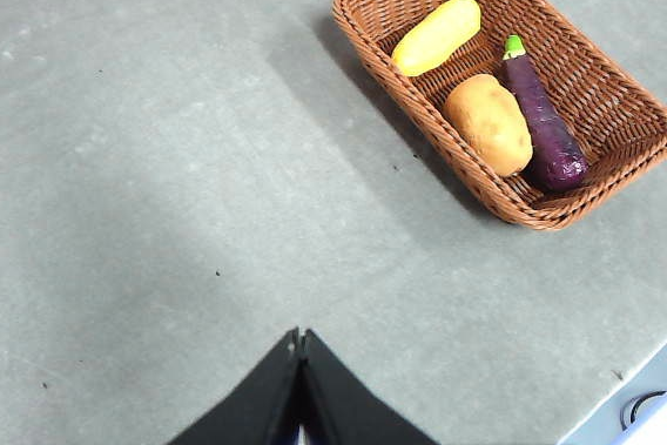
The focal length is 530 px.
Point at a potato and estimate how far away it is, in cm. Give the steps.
Location: (487, 125)
Opposite edges: (459, 84), (527, 162)
Apparent size = √((527 − 459)² + (162 − 84)²) = 103 px
Real size ≈ 9.0 cm
Depth = focal length × real size ÷ apparent size = 530 × 9.0 ÷ 103 = 46.3 cm
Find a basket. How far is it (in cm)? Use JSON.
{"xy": [620, 133], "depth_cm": 47.6}
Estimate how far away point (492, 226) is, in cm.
47.1
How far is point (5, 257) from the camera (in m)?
0.421
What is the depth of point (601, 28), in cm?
59.7
